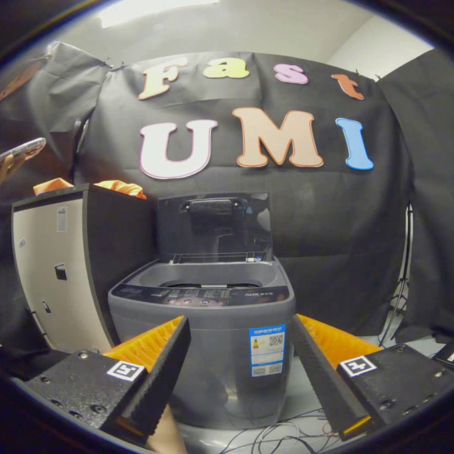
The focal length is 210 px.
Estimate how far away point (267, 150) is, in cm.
69.9
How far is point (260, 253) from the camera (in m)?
0.708
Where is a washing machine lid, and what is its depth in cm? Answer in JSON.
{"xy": [214, 226], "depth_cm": 68.6}
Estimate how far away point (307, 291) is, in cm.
76.5
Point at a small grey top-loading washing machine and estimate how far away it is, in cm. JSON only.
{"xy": [214, 281], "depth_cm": 63.7}
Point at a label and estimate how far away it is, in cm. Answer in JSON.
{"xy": [267, 338], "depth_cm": 34.2}
